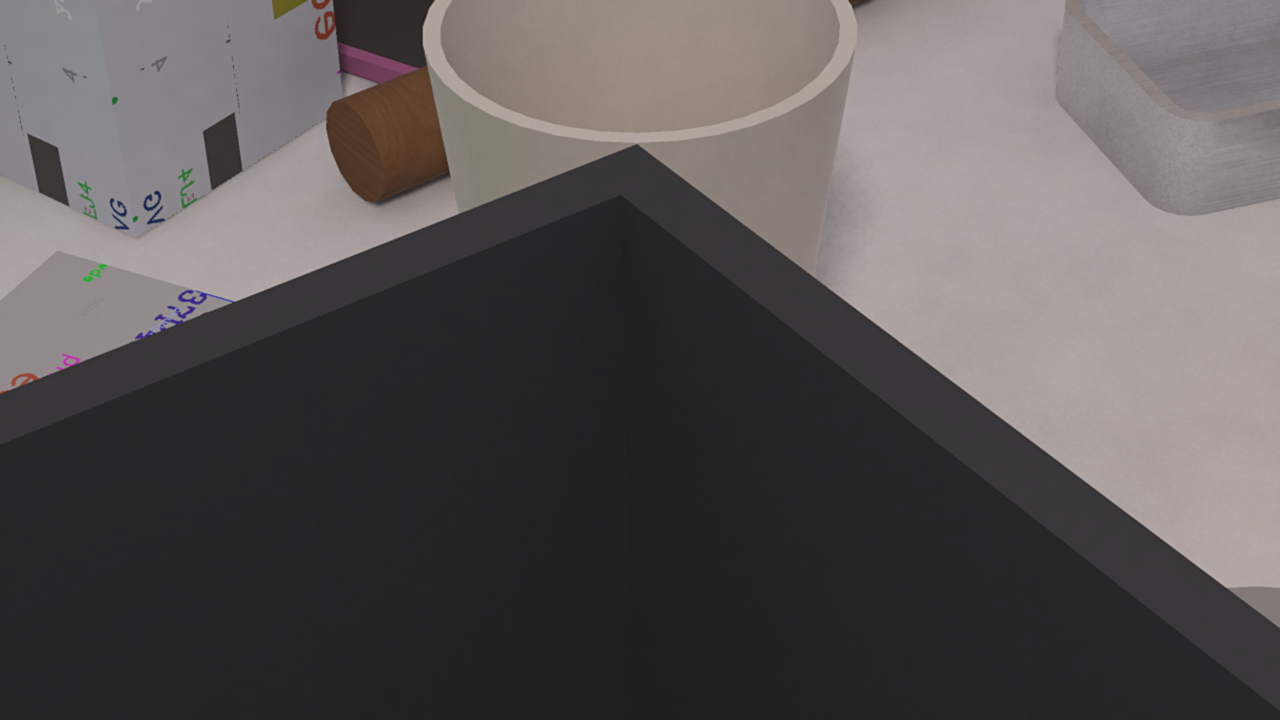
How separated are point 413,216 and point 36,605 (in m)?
0.323

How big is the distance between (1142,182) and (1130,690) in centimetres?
35.8

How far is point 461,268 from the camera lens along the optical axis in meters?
0.234

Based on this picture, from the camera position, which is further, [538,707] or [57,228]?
[57,228]

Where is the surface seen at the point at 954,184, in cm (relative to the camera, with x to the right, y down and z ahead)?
(7.4, -4.1, 54.9)

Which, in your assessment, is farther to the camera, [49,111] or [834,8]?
[49,111]

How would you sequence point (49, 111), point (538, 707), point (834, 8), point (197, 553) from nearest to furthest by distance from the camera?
point (197, 553) → point (538, 707) → point (834, 8) → point (49, 111)

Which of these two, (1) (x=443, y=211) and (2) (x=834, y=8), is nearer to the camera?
(2) (x=834, y=8)

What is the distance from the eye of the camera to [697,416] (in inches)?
9.68

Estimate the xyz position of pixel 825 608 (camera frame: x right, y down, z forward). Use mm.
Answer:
(19, 25, 238)

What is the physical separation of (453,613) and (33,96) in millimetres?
307

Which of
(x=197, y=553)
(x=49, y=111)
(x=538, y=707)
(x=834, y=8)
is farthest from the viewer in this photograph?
(x=49, y=111)

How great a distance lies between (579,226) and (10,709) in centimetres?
7.4

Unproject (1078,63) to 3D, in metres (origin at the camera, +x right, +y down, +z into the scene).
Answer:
(0.105, -0.071, 0.562)

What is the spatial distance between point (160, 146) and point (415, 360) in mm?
309

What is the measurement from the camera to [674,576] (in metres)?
0.265

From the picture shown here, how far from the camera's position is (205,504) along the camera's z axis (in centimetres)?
23.0

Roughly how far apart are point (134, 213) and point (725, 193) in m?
0.191

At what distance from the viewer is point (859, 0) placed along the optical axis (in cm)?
60.9

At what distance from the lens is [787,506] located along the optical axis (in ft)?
0.777

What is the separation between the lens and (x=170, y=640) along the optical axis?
0.236 metres

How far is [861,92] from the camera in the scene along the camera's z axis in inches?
22.92

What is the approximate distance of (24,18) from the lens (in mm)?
516
